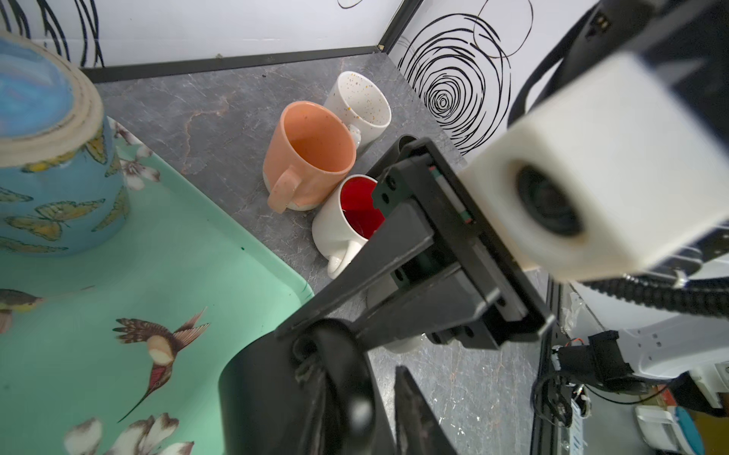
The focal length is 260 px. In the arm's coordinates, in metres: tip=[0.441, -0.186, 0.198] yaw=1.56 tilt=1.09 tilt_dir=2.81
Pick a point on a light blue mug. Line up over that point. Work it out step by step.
Light blue mug: pixel (64, 201)
Going straight down, the gripper lands at: (359, 378)
Error right in the picture ≈ -0.144 m
Error up in the picture ≈ 0.091 m
Picture right, in the arm's axes = (cos(yaw), sin(yaw)) = (cos(1.56), sin(1.56)) = (0.011, 1.000)
Picture up, in the arm's axes = (-sin(yaw), cos(yaw)) = (-1.000, 0.011)
Move = error right · picture right + error up · picture up = -0.144 · (0.011, 1.000) + 0.091 · (-1.000, 0.011) = (-0.093, -0.143) m
Target = tip + move = (0.441, -0.186) + (-0.093, -0.143) = (0.348, -0.329) m
Length of the move = √((-0.093)² + (-0.143)²) = 0.171 m
Lined up before the move (within 0.02 m)? 0.171 ≥ 0.02, so no
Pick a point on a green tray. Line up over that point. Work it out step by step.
Green tray: pixel (180, 262)
Going straight down, the gripper lands at: (359, 378)
Error right in the picture ≈ -0.084 m
Error up in the picture ≈ 0.095 m
Picture right, in the arm's axes = (cos(yaw), sin(yaw)) = (cos(1.56), sin(1.56)) = (0.011, 1.000)
Picture up, in the arm's axes = (-sin(yaw), cos(yaw)) = (-1.000, 0.011)
Move = error right · picture right + error up · picture up = -0.084 · (0.011, 1.000) + 0.095 · (-1.000, 0.011) = (-0.096, -0.083) m
Target = tip + move = (0.441, -0.186) + (-0.096, -0.083) = (0.345, -0.269) m
Length of the move = √((-0.096)² + (-0.083)²) = 0.127 m
Lined up before the move (within 0.02 m)? 0.127 ≥ 0.02, so no
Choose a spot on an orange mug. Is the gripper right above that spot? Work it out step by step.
Orange mug: pixel (312, 149)
Going straight down, the gripper lands at: (359, 378)
Error right in the picture ≈ 0.014 m (measured parallel to the ground, though from here the point appears left of the landing spot)
Error up in the picture ≈ 0.249 m
Picture right, in the arm's axes = (cos(yaw), sin(yaw)) = (cos(1.56), sin(1.56)) = (0.011, 1.000)
Picture up, in the arm's axes = (-sin(yaw), cos(yaw)) = (-1.000, 0.011)
Move = error right · picture right + error up · picture up = 0.014 · (0.011, 1.000) + 0.249 · (-1.000, 0.011) = (-0.249, 0.017) m
Target = tip + move = (0.441, -0.186) + (-0.249, 0.017) = (0.192, -0.169) m
Length of the move = √((-0.249)² + 0.017²) = 0.250 m
Lined up (within 0.02 m)? 0.250 ≥ 0.02, so no
